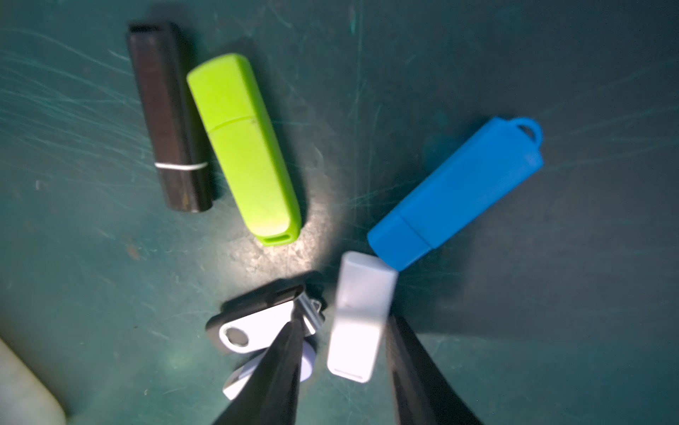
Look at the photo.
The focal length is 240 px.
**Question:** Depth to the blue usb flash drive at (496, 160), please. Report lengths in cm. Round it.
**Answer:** 6 centimetres

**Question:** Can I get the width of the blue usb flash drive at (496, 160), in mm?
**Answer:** 17 millimetres

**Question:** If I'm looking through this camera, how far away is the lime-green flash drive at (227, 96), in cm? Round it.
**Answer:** 7 centimetres

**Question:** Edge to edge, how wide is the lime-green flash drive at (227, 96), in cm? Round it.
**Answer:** 2 centimetres

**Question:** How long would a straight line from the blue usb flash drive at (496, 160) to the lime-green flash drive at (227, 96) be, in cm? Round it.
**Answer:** 8 centimetres

